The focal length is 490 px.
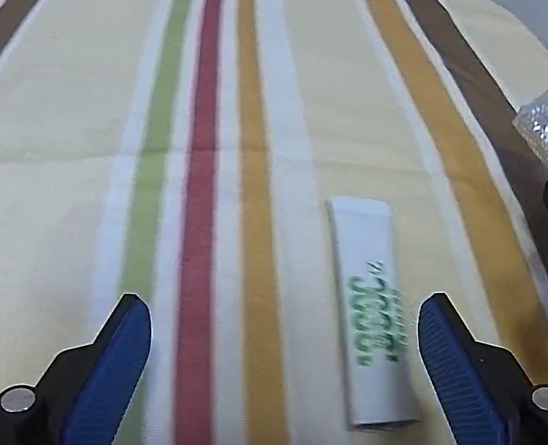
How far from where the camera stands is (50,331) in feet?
0.470

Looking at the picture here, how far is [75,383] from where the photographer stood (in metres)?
0.082

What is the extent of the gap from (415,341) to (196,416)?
72 mm

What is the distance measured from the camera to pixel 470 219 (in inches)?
7.36

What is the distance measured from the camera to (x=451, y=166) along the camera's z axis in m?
0.206

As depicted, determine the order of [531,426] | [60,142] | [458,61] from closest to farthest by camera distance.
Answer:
[531,426]
[60,142]
[458,61]

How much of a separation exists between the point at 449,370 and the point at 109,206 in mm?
134

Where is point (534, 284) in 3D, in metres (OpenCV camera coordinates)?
(0.100, 0.026, 0.169)

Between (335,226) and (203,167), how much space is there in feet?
0.192

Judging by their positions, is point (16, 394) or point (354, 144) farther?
point (354, 144)

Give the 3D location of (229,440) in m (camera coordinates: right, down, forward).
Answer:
(-0.013, 0.062, 0.129)

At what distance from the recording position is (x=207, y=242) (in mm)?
171

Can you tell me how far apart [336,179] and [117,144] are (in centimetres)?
9.3

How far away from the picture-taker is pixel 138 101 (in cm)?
21.7

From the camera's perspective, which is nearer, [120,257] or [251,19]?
[120,257]

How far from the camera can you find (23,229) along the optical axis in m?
0.166

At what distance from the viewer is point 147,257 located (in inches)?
6.47

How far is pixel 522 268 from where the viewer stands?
17.3cm

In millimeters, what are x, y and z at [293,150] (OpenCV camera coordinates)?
(8, -30, 203)

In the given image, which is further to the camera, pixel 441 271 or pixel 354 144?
pixel 354 144

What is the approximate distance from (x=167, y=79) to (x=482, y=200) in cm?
15.9

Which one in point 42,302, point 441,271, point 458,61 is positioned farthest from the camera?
point 458,61

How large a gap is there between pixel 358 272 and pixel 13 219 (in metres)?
0.129
